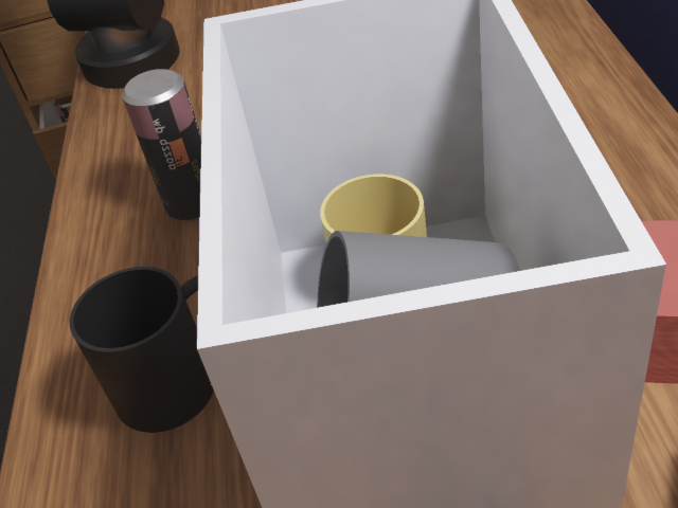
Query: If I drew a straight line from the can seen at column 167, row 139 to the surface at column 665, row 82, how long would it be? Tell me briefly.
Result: Around 66.3 centimetres, point to point.
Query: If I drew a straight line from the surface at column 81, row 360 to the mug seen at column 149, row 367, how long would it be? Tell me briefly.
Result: Around 13.4 centimetres, point to point.
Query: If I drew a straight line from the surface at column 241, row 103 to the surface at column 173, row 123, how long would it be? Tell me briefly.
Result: Around 10.8 centimetres, point to point.
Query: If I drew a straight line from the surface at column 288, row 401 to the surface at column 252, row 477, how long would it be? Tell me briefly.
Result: Around 6.4 centimetres, point to point.
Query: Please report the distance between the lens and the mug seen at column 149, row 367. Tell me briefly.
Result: About 54.5 centimetres.
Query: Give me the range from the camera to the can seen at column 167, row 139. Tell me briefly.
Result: 69.2 centimetres.
